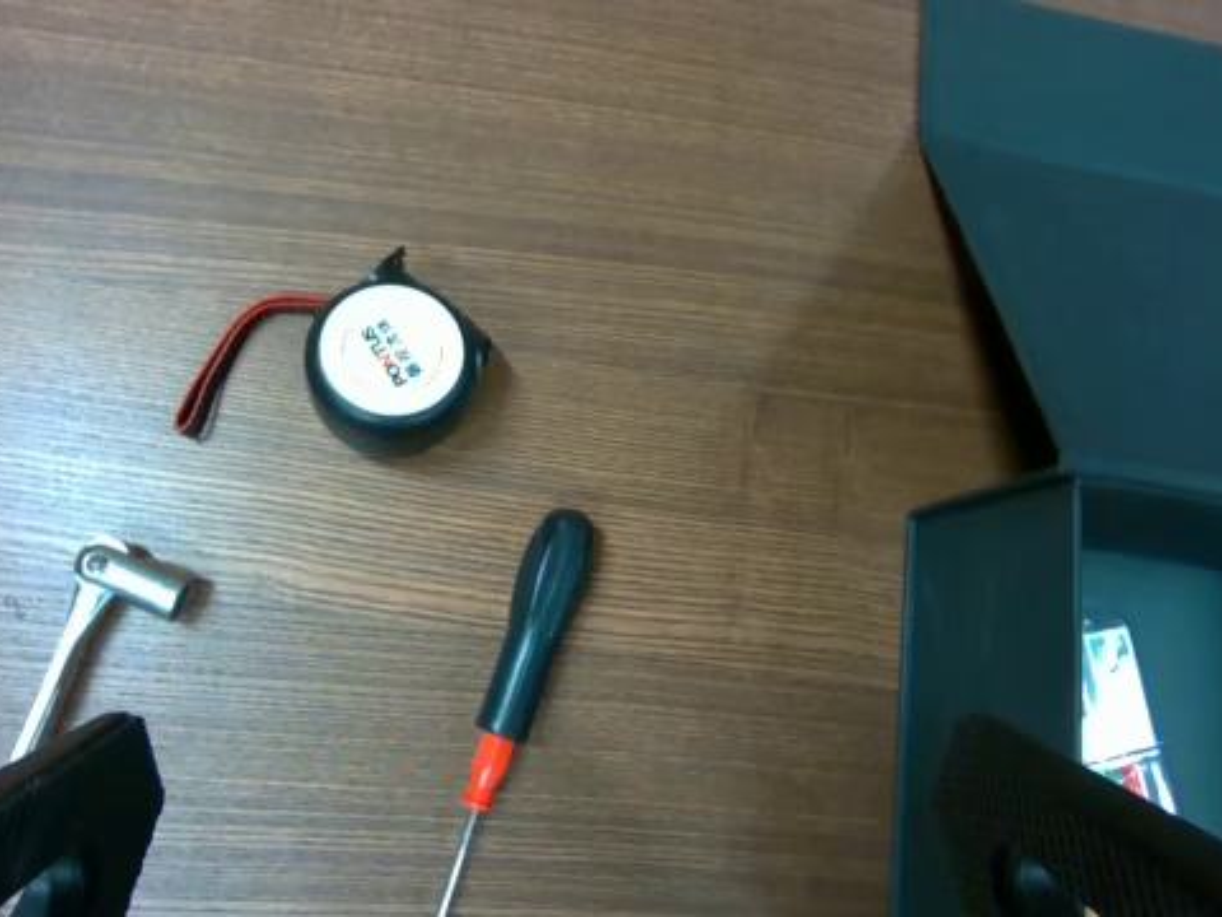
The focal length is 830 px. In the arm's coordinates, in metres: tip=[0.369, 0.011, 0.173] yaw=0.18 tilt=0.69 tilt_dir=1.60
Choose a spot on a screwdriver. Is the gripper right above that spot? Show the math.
Screwdriver: at (556, 569)
Going straight down, the gripper lands at: (482, 687)
Error right in the image ≈ 0.023 m
Error up in the image ≈ 0.036 m
Image right, in the arm's axes = (cos(yaw), sin(yaw)) = (cos(0.18), sin(0.18)) = (0.984, 0.179)
Image up, in the arm's axes = (-sin(yaw), cos(yaw)) = (-0.179, 0.984)
Move = error right × image right + error up × image up = 0.023 × (0.984, 0.179) + 0.036 × (-0.179, 0.984) = (0.016, 0.040) m
Goal = tip + move = (0.369, 0.011) + (0.016, 0.040) = (0.385, 0.051) m
Distance to move = √(0.016² + 0.040²) = 0.043 m
Lined up (within 0.02 m)? 0.043 ≥ 0.02, so no
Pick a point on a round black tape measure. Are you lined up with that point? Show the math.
Round black tape measure: at (395, 355)
Going straight down, the gripper lands at: (482, 687)
Error right in the image ≈ -0.031 m
Error up in the image ≈ 0.100 m
Image right, in the arm's axes = (cos(yaw), sin(yaw)) = (cos(0.18), sin(0.18)) = (0.984, 0.179)
Image up, in the arm's axes = (-sin(yaw), cos(yaw)) = (-0.179, 0.984)
Move = error right × image right + error up × image up = -0.031 × (0.984, 0.179) + 0.100 × (-0.179, 0.984) = (-0.048, 0.093) m
Goal = tip + move = (0.369, 0.011) + (-0.048, 0.093) = (0.321, 0.104) m
Distance to move = √((-0.048)² + 0.093²) = 0.105 m
Lined up (within 0.02 m)? 0.105 ≥ 0.02, so no
